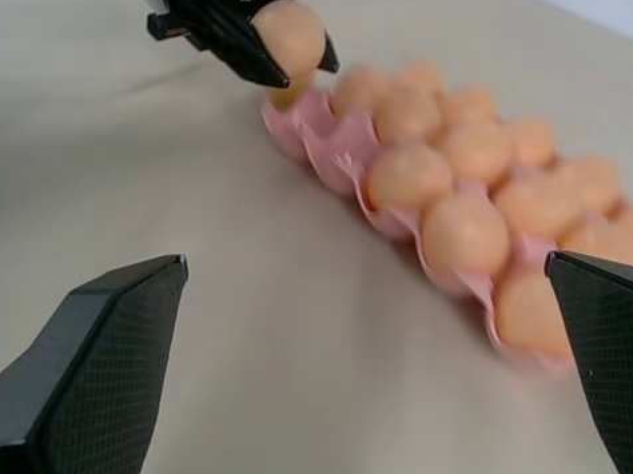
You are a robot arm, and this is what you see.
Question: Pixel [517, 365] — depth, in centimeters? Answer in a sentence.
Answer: The camera is separated from pixel [517, 365] by 23.1 centimeters.

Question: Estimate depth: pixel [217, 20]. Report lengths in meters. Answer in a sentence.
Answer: Pixel [217, 20] is at a depth of 0.298 meters.

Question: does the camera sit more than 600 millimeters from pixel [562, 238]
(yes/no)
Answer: No

